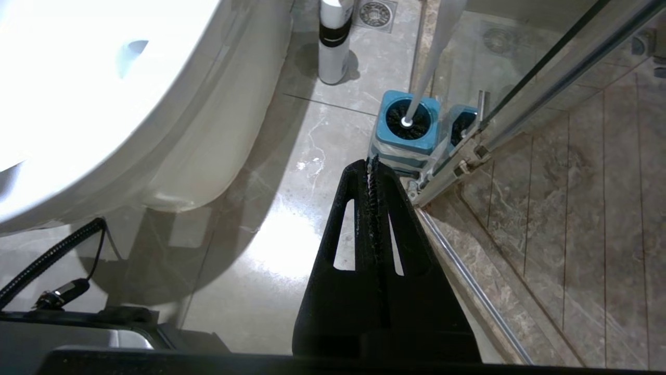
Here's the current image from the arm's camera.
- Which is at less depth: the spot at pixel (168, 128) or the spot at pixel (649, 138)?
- the spot at pixel (168, 128)
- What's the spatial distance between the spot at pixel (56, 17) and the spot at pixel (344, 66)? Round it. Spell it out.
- nineteen inches
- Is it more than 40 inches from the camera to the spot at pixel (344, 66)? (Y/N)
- N
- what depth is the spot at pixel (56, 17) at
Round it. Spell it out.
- nineteen inches
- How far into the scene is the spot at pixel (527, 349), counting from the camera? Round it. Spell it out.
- twenty-three inches
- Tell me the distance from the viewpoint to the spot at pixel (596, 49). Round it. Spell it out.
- nine inches
